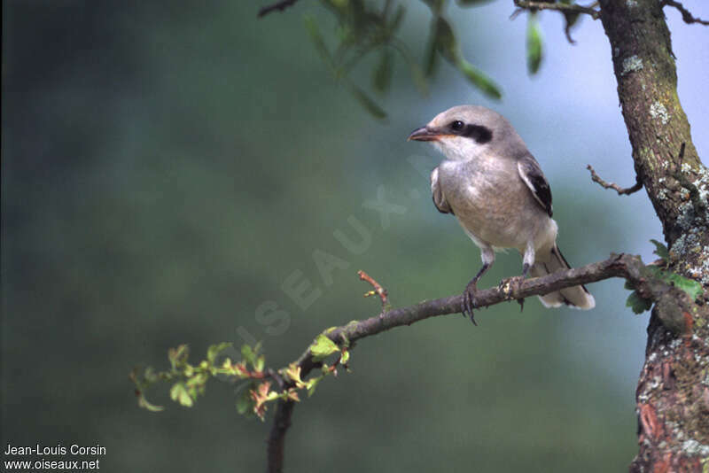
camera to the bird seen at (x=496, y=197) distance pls Looking through the camera, the bird seen at (x=496, y=197) is about 51.9cm away.
